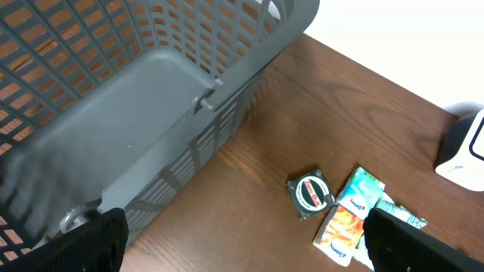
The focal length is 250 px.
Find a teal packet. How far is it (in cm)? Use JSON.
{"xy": [360, 195], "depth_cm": 39.8}
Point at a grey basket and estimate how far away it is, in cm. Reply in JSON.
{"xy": [140, 69], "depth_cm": 45.6}
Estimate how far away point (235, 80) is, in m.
0.166
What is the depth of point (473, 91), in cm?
45.2
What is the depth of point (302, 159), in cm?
44.5
